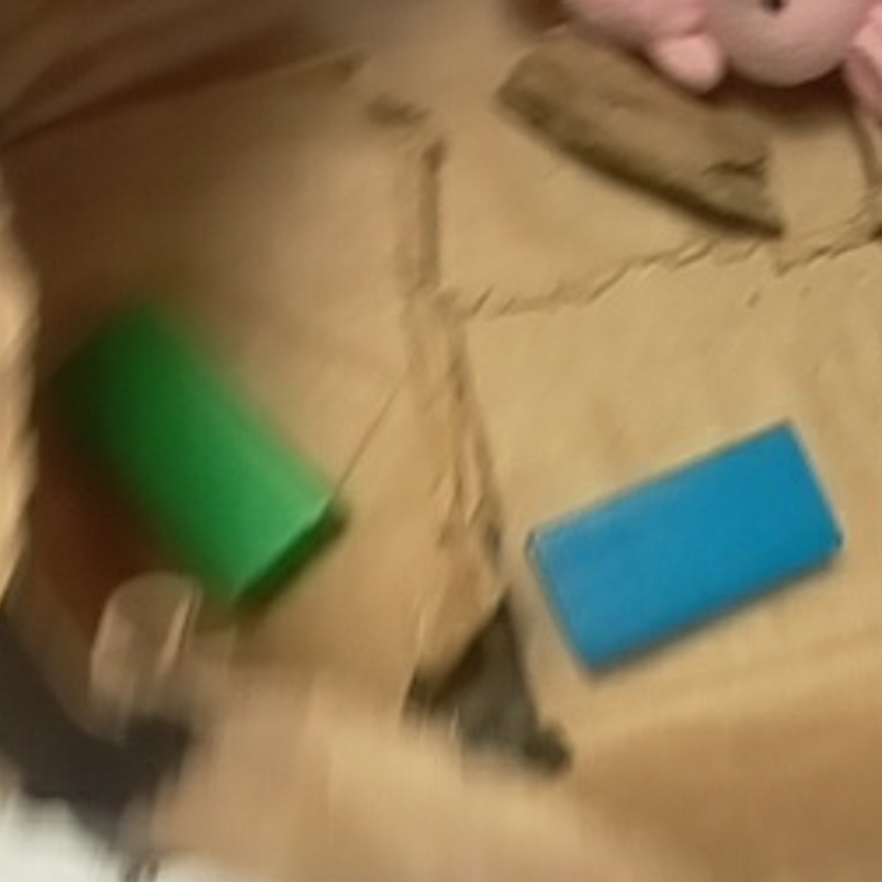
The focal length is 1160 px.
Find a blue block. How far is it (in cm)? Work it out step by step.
Position in the image: (638, 568)
Opposite edges: (555, 606), (820, 488)
Size in the image = √((820 - 555)² + (606 - 488)²) = 290 px
Actual size ≈ 6.2 cm
Depth = focal length · actual size / size in the image = 1160 · 6.2 / 290 = 24.8 cm
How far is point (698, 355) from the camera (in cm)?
25.9
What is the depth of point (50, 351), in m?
0.25
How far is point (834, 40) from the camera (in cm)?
23.3
